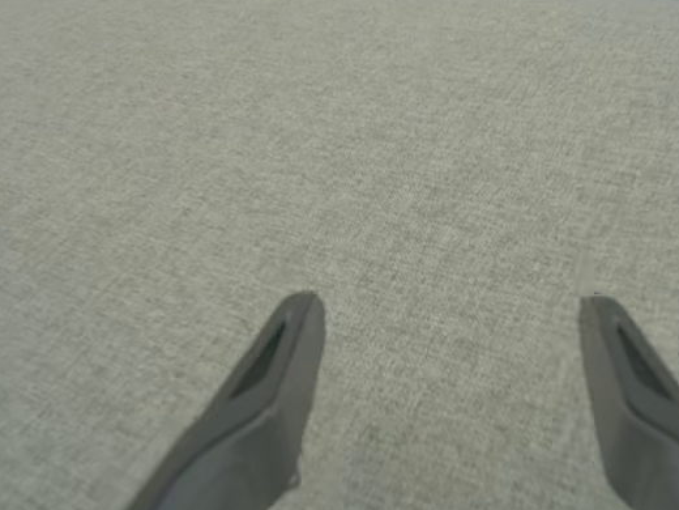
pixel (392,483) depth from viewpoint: 11.4 cm
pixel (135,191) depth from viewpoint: 20.0 cm
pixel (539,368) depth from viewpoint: 12.3 cm
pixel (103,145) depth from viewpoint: 22.4 cm
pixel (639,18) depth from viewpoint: 23.0 cm
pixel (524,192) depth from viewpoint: 16.2 cm
